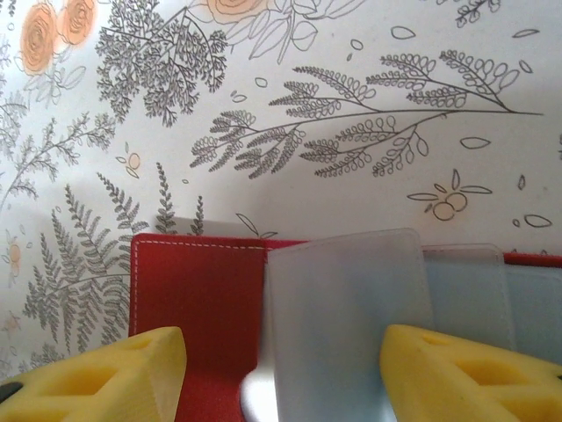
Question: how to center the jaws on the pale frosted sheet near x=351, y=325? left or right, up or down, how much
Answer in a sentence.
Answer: 1.8cm to the right and 0.2cm up should do it.

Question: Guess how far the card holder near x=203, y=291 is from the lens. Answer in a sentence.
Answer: I'd say 12.0cm.

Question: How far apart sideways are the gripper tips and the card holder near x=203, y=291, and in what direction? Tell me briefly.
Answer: Looks like 2.9cm to the left.

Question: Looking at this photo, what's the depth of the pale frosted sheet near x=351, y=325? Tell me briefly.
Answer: Close to 9.5cm.

